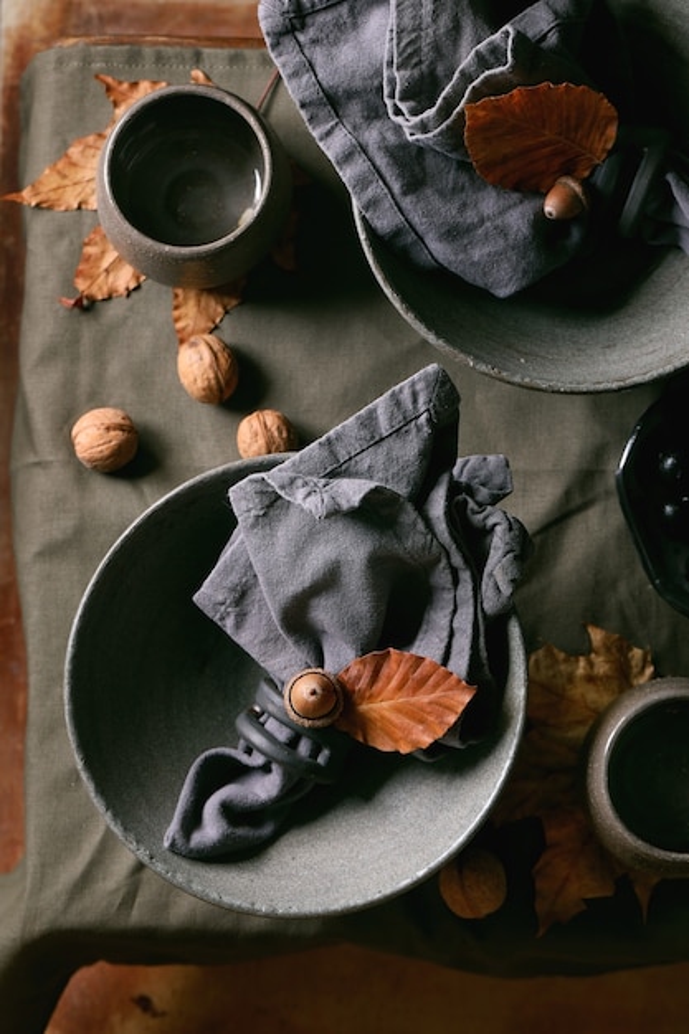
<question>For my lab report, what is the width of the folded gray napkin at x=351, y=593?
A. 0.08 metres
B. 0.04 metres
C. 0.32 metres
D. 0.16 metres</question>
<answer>D</answer>
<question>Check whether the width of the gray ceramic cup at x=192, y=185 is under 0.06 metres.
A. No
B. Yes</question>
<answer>A</answer>
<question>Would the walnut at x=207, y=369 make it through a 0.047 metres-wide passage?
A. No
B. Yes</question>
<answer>B</answer>
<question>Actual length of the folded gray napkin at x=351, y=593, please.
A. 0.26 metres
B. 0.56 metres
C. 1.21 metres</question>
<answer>A</answer>
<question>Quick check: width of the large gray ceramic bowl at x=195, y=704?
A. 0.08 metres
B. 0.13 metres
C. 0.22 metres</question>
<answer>C</answer>
